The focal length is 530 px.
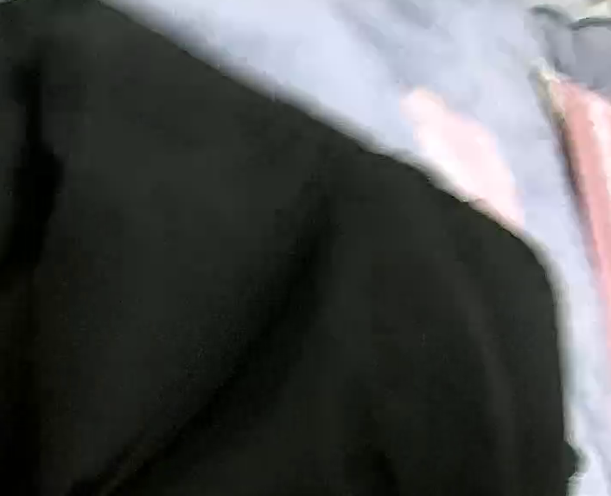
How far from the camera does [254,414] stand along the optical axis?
10.8 centimetres

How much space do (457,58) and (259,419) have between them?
519 millimetres

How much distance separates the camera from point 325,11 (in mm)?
369

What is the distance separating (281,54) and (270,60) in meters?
0.014

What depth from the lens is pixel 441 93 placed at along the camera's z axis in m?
0.458

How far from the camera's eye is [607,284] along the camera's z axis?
25.31 inches

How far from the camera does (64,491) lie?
0.286ft

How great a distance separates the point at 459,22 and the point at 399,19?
0.542 feet

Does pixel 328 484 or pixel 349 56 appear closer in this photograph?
pixel 328 484

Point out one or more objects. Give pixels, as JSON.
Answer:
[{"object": "large black garment", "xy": [50, 291]}]

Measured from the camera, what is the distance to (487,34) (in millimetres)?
647

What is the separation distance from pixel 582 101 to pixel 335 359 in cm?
78.5

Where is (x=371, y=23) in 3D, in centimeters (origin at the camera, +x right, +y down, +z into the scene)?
(6.1, -18.9, 41.8)

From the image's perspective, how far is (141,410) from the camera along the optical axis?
0.097m

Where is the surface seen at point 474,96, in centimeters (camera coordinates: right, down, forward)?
(17.7, -16.3, 52.2)

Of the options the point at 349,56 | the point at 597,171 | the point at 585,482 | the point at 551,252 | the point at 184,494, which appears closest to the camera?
the point at 184,494

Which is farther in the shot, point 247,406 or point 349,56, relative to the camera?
point 349,56

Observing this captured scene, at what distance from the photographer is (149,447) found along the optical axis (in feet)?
0.317
